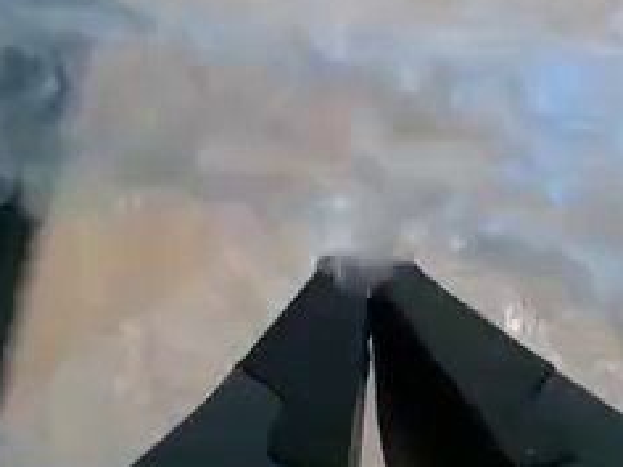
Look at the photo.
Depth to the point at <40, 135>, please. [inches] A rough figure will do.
Maybe 7 inches.
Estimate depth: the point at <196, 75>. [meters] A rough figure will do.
Its depth is about 0.17 meters.
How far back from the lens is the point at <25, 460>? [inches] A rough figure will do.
It's roughly 6 inches from the lens.
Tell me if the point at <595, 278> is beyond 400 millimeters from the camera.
No
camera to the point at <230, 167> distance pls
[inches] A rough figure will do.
Close to 6 inches.
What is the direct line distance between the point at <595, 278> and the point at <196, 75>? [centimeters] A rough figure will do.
Best guess: 9 centimeters.
